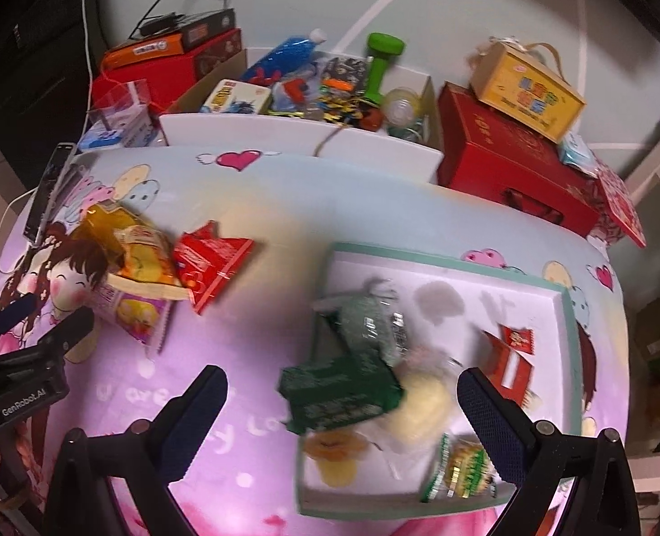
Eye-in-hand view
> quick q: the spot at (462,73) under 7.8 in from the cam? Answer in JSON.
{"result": false}
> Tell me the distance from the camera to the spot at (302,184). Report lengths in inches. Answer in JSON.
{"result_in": 12.4}
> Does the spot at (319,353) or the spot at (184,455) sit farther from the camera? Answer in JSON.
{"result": "spot at (319,353)"}
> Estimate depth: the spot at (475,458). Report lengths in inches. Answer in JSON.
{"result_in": 6.5}
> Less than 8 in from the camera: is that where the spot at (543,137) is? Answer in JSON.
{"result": false}
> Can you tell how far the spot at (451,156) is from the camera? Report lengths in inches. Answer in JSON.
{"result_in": 14.8}
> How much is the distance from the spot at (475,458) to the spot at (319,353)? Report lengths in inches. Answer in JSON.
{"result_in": 6.5}
